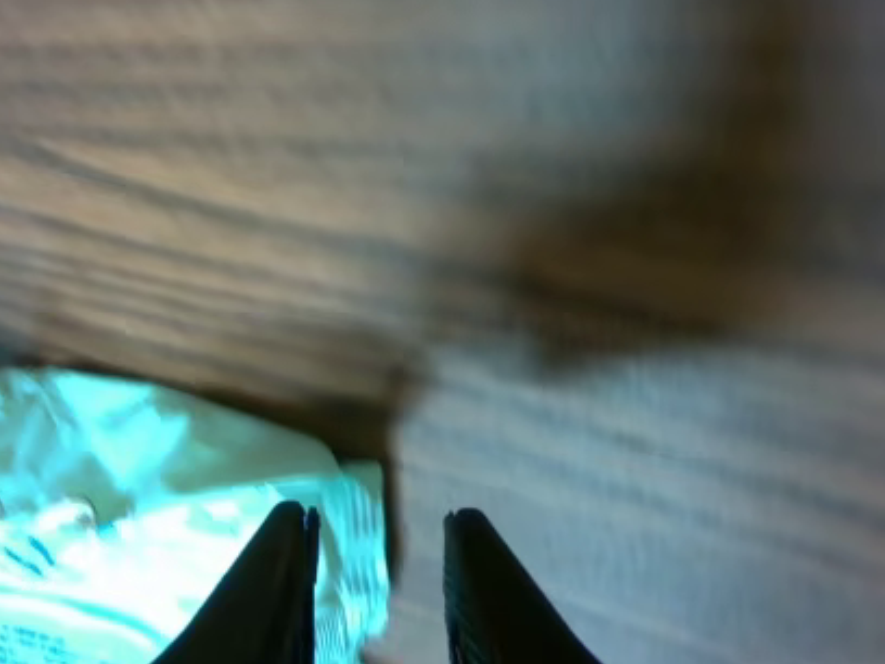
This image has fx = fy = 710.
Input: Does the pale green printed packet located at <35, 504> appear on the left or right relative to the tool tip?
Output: Left
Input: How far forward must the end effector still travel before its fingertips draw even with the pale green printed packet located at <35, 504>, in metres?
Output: 0.026 m
